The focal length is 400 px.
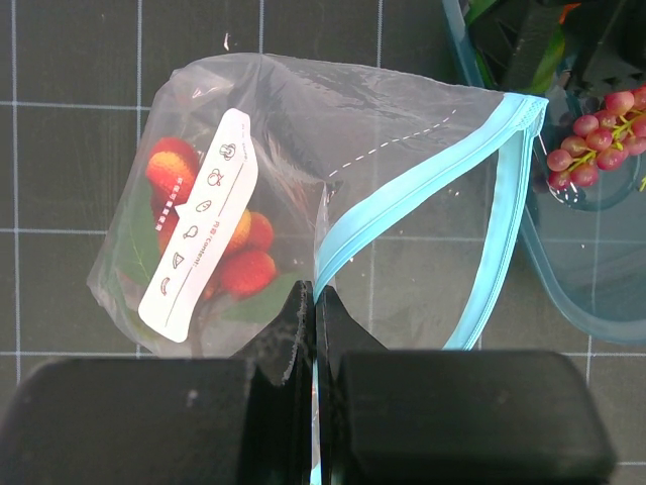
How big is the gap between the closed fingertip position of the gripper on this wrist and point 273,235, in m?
0.207

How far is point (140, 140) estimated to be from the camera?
34.2 cm

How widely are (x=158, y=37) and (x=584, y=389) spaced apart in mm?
397

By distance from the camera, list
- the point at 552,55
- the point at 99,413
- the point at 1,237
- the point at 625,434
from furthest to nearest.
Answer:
the point at 625,434, the point at 1,237, the point at 552,55, the point at 99,413

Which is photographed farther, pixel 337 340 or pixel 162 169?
pixel 162 169

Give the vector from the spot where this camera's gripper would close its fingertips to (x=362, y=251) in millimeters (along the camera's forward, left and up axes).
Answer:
(210, -38, 12)

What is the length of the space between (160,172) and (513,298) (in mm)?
338

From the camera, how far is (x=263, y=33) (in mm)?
344

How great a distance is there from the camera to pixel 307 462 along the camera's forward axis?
7.6 cm

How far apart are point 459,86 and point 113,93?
303 millimetres

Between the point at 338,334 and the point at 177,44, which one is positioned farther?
the point at 177,44

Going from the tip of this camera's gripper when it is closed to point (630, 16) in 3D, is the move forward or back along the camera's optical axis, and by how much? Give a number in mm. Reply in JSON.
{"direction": "forward", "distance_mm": 53}

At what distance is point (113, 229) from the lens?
34.4 cm

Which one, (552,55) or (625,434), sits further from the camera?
(625,434)

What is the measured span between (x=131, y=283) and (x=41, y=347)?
3.97 inches

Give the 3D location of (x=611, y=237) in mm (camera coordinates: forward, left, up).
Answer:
(371, -272, 6)

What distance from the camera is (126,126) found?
0.342 m

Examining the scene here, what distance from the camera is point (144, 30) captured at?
1.110 ft

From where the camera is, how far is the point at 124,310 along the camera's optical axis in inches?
13.49

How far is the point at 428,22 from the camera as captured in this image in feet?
1.153

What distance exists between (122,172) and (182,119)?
69mm

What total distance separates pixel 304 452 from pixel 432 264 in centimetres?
31.1

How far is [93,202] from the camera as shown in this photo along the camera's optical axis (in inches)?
13.52

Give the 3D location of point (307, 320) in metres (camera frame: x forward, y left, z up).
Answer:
(0.107, 0.004, -0.020)

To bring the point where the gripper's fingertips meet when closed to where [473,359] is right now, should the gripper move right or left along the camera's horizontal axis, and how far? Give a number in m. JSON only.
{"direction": "right", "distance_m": 0.016}

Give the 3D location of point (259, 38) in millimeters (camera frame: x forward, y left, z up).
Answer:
(344, 56, 180)

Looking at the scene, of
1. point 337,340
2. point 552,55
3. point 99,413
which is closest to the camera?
point 99,413
